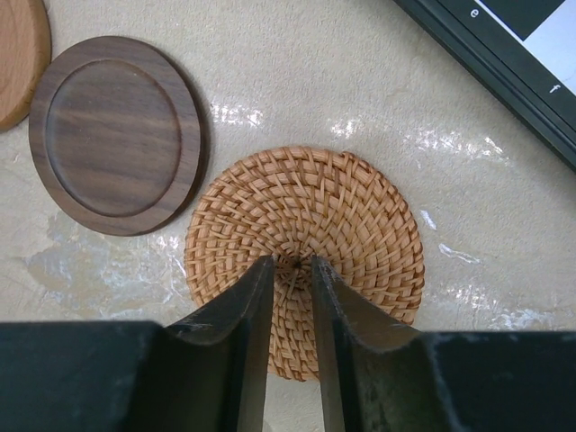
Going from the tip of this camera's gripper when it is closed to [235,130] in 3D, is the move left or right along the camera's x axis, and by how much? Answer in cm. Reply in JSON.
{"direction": "left", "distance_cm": 2.5}

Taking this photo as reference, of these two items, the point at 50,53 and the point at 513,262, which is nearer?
the point at 513,262

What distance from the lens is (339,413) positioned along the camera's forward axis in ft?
0.233

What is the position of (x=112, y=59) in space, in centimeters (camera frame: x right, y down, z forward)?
(-8.1, -7.1, 15.4)

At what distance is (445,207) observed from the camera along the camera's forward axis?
0.473 ft

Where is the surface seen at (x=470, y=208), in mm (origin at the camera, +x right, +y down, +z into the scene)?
(71, -5, 142)

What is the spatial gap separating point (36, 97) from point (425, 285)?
19.6 centimetres

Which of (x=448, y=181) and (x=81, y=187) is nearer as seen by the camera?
(x=448, y=181)

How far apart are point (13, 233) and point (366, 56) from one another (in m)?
0.198

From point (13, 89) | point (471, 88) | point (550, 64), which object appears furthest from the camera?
point (13, 89)

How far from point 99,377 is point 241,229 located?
12.2cm

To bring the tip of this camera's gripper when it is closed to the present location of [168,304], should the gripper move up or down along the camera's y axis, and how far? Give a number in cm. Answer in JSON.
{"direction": "down", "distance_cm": 2.4}

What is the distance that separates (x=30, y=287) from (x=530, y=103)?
24.6cm

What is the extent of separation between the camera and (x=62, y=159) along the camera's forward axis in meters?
0.166

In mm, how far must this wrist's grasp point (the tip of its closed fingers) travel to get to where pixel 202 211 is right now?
46

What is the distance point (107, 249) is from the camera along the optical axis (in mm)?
178

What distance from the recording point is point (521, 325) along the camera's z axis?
0.480 ft

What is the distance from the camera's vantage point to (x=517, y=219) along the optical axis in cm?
14.0

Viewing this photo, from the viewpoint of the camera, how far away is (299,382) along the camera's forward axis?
0.558 ft

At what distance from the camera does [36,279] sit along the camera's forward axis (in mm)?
189

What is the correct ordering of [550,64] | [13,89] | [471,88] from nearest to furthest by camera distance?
[550,64] → [471,88] → [13,89]

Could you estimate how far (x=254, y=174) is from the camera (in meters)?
0.148

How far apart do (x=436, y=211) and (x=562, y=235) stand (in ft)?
0.160

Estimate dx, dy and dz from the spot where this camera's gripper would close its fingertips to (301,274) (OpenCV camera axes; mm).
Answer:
(4, 5, 3)

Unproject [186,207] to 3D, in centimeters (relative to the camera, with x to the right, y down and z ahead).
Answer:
(-5.0, -0.7, 16.5)

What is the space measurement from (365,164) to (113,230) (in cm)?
12.1
